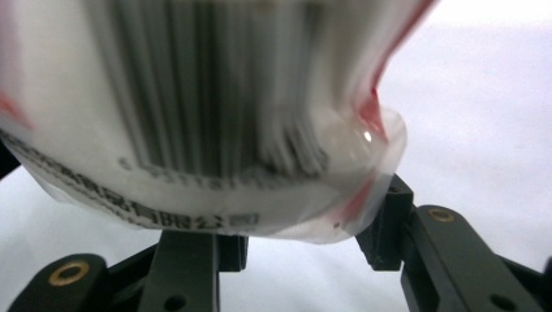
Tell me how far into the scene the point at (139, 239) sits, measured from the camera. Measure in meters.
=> Approximately 0.208 meters
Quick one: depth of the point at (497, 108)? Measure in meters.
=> Approximately 0.181 meters
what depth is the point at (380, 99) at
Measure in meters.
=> Approximately 0.221 meters
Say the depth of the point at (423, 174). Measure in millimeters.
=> Approximately 168 millimeters
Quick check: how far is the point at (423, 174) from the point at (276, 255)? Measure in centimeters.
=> Approximately 9.9 centimeters
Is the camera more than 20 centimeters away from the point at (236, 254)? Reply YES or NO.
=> NO
